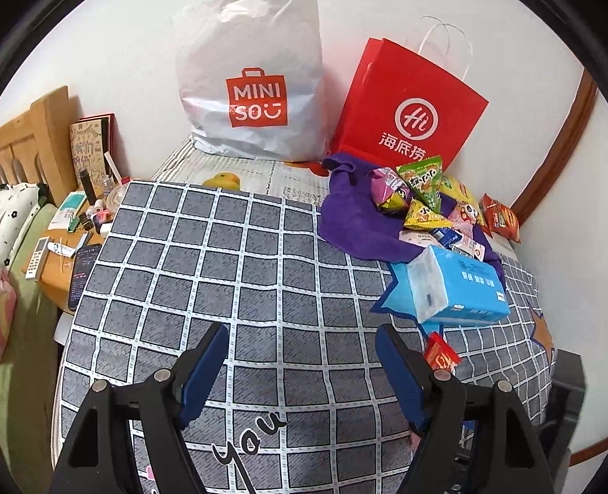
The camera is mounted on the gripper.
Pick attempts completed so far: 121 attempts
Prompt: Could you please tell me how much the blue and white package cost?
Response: Sorry, the photo can't tell me that.

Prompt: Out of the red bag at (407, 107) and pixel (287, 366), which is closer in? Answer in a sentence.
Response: Comparing the red bag at (407, 107) with pixel (287, 366), the nearer to the camera is pixel (287, 366).

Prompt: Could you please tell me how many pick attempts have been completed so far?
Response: So far, 121 pick attempts have been completed.

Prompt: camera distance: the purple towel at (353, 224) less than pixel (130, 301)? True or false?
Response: False

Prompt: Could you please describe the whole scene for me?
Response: A surface covered with a dark grey cloth with a white grid pattern sits against a white wall, with a white MINISO bag and a red paper bag standing at the back. On the right are a purple cloth, several colourful snack packets and a blue and white package. A small wooden stand with assorted items is on the left, and a black gripper with blue pads is in the foreground.

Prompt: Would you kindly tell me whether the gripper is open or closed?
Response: It is open.

